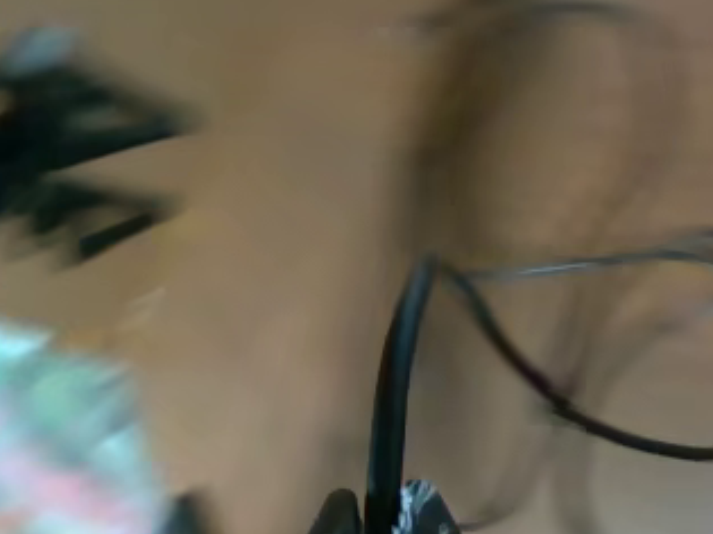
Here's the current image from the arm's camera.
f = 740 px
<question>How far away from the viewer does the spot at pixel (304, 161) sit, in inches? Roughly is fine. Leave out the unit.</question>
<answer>29</answer>
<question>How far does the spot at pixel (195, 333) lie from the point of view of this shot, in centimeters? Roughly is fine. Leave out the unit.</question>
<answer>83</answer>
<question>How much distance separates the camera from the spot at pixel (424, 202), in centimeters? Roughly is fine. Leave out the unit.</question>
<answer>57</answer>
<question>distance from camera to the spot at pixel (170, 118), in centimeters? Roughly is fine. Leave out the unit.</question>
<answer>43</answer>
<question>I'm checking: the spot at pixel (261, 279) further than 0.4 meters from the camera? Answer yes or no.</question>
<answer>yes</answer>
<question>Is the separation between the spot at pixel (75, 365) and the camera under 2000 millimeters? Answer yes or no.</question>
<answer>yes</answer>
